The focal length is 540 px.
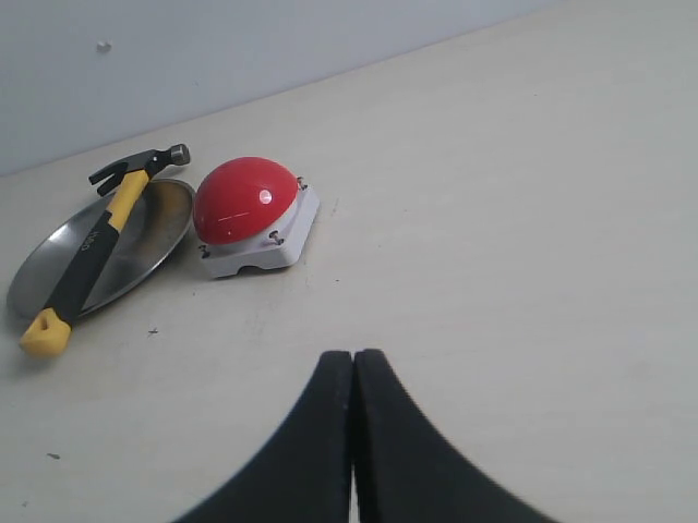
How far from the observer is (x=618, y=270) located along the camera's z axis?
0.317m

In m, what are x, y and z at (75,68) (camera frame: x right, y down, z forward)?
(-0.377, -0.238, 0.754)

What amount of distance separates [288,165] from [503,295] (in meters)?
0.297

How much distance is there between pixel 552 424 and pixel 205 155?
0.515 m

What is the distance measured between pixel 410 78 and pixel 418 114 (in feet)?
0.280

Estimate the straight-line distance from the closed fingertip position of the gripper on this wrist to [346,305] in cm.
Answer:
25.8

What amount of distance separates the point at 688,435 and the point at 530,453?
69 mm

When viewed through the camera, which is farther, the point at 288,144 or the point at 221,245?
the point at 288,144

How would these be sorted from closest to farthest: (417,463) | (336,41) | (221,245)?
(417,463), (221,245), (336,41)

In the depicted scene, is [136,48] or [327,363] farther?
[136,48]

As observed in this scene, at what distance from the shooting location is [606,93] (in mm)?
449

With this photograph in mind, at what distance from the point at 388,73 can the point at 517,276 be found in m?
0.369

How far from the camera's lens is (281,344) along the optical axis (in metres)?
0.374

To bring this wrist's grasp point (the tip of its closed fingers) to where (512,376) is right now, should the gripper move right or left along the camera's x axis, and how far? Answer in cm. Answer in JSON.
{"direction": "right", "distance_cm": 8.7}

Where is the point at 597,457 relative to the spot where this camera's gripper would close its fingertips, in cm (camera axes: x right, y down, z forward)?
(11.3, 6.6, 12.8)

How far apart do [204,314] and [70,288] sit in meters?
0.124

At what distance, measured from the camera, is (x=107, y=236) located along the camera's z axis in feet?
1.642

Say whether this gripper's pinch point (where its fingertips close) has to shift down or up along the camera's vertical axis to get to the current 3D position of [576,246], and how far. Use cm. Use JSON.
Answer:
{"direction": "up", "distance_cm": 2.9}

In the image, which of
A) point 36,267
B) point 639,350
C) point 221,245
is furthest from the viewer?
point 36,267

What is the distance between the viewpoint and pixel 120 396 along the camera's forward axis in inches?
15.60

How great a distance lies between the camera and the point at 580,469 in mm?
247

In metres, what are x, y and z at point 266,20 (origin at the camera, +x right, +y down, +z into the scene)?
(-0.100, -0.269, 0.665)

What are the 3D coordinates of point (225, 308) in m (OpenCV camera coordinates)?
(-0.097, 0.055, 0.425)

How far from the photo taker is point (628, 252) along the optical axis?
0.324m

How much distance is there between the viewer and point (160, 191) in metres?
0.597

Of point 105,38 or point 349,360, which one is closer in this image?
point 349,360

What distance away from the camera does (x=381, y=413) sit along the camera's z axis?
8.9 cm
